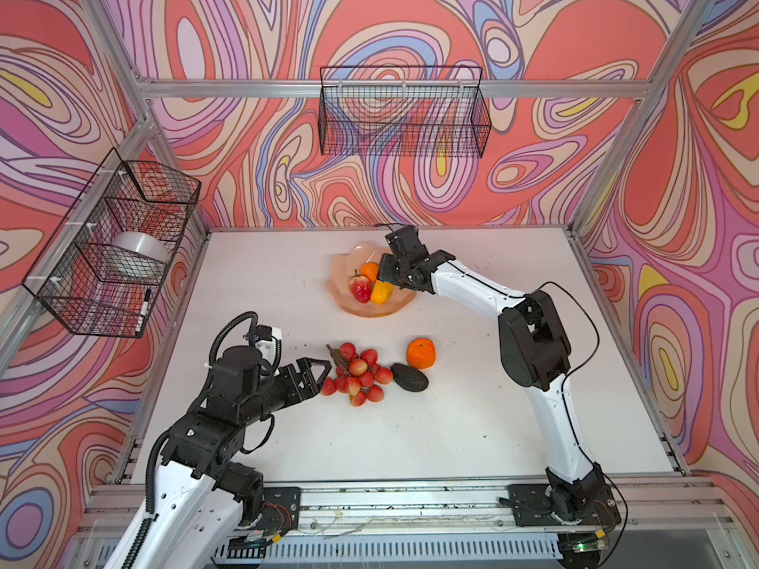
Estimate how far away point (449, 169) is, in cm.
113.3
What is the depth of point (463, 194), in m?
1.201
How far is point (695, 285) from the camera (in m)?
0.808
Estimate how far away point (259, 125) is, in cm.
101.8
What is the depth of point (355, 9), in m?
0.825
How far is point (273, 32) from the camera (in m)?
0.857
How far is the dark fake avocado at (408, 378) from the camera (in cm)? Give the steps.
Opposite edges: (390, 371), (427, 386)
Physical size ~ 8.7 cm
Size in pixels = sqrt((427 - 390)**2 + (386 - 371)**2) = 40 px
Focal length ~ 390 px
Distance from the camera = focal length * physical size / size in pixels = 390 * 8.7 / 40 = 84.8 cm
